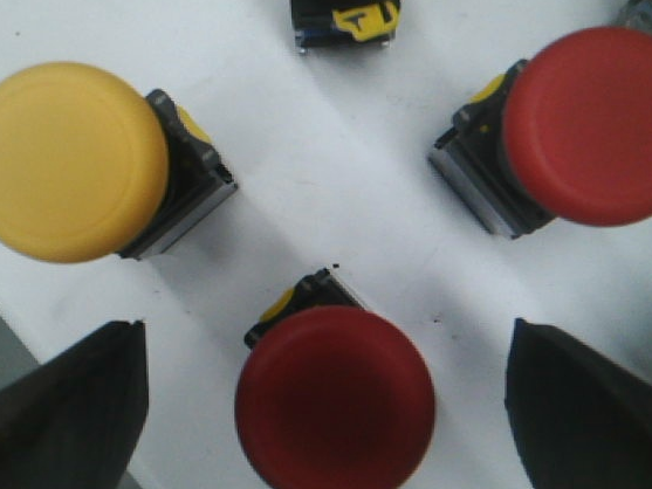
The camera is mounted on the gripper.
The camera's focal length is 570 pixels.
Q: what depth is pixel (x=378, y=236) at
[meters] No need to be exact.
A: 0.18 meters
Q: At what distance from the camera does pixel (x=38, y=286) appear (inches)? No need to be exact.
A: 7 inches
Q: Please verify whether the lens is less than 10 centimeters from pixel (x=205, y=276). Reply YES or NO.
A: NO
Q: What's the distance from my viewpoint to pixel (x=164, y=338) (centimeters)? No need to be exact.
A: 18 centimeters
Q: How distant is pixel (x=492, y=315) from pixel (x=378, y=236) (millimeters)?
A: 43 millimeters
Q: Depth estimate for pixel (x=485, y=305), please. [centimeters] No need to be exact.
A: 18 centimeters
